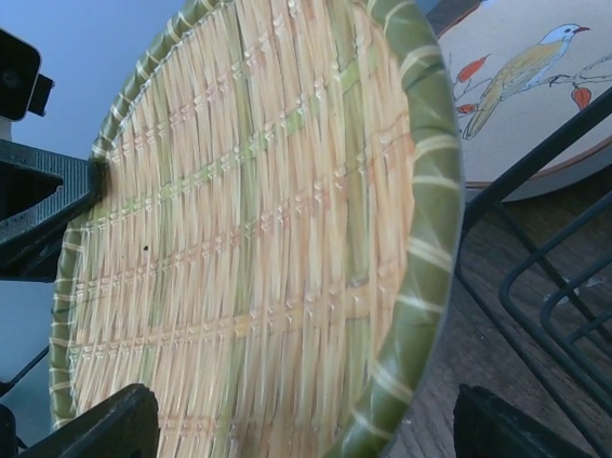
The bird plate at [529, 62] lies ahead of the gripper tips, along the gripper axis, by 10.1 inches.
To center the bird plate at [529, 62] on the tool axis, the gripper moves 6.2 inches right and 2.9 inches up.
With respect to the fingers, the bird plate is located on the right.
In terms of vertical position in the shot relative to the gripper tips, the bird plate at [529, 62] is further up.
